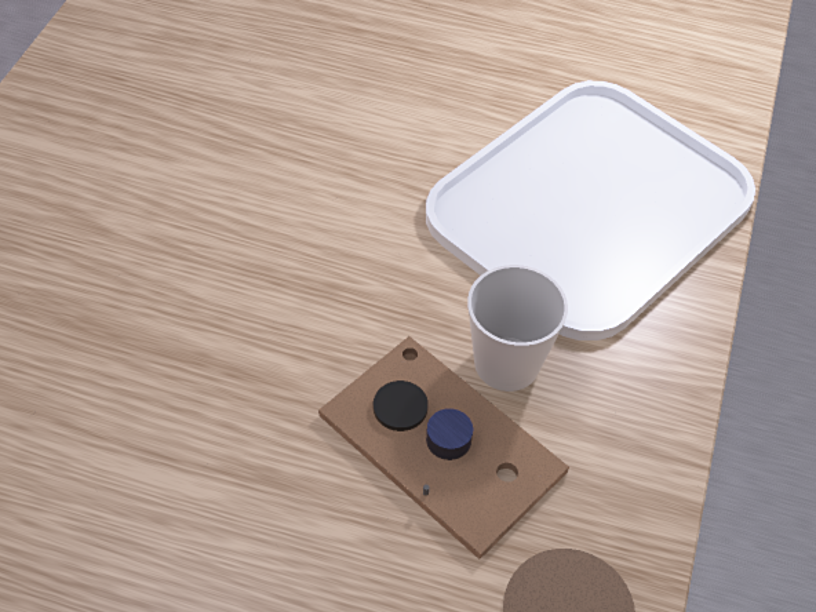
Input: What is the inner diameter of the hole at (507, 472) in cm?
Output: 2
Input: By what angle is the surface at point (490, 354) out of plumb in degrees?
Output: 8
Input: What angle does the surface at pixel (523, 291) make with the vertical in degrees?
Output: 8
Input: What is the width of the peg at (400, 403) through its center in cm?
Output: 5
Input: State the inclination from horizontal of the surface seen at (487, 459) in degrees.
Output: 0
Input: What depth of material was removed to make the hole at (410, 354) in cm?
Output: 1
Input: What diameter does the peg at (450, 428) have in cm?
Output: 4
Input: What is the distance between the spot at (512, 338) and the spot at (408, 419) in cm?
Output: 14
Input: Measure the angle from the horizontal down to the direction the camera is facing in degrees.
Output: 53
